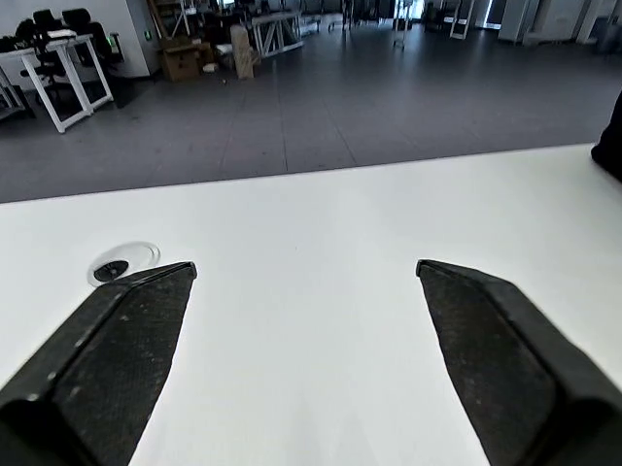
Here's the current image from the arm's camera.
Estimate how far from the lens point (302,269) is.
24.6 centimetres
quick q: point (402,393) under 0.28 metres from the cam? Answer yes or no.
yes
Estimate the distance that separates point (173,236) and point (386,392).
23.4 centimetres
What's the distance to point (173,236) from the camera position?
28.9 centimetres
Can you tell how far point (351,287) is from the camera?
22.7 centimetres
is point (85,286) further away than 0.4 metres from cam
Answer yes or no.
no
